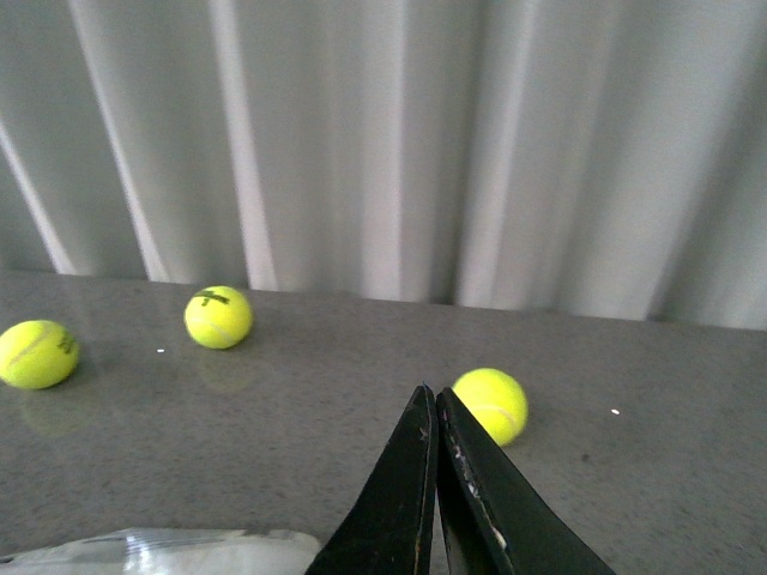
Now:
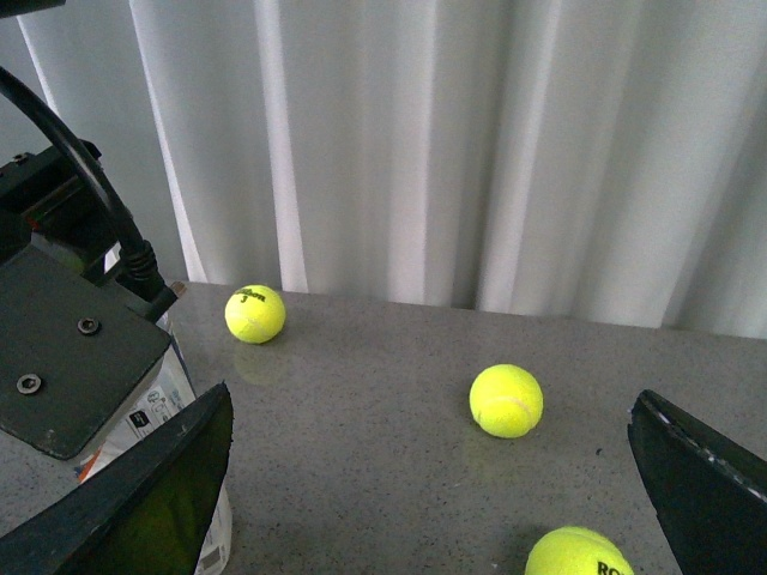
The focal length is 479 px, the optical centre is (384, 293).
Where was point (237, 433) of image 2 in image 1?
[199, 451]
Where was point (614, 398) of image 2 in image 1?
[599, 398]
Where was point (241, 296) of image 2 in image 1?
[202, 299]
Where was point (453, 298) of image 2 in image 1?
[431, 294]
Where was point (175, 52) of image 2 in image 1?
[118, 30]
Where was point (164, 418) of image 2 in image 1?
moved
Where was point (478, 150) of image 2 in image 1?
[455, 137]
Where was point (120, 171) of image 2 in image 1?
[66, 164]
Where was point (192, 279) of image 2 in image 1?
[152, 279]
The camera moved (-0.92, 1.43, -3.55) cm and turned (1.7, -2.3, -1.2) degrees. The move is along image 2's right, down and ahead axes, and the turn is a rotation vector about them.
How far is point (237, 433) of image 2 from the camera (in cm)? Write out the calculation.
Same point in image 1: (199, 451)
Lens distortion: small
Corrected for the turn = (199, 451) rotated by (-1.7, 2.3, 1.2) degrees = (216, 461)
Disparity in y = 461 - 433 = 28 px
Pixels from centre = 461 - 293 = 168 px
Depth = (focal length * move down - pixels from centre * move ahead) / disparity = (479 * 1.43 - 168 * (-3.55)) / 28 = (684.97 - (-596.4)) / 28 = 1281.37 / 28 = 45.8 cm
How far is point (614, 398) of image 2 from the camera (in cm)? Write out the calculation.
Same point in image 1: (599, 398)
Lens distortion: small
Corrected for the turn = (599, 398) rotated by (-1.7, 2.3, 1.2) degrees = (622, 420)
Disparity in y = 420 - 398 = 22 px
Pixels from centre = 420 - 293 = 127 px
Depth = (focal length * move down - pixels from centre * move ahead) / disparity = (479 * 1.43 - 127 * (-3.55)) / 22 = (684.97 - (-450.85)) / 22 = 1135.82 / 22 = 51.6 cm
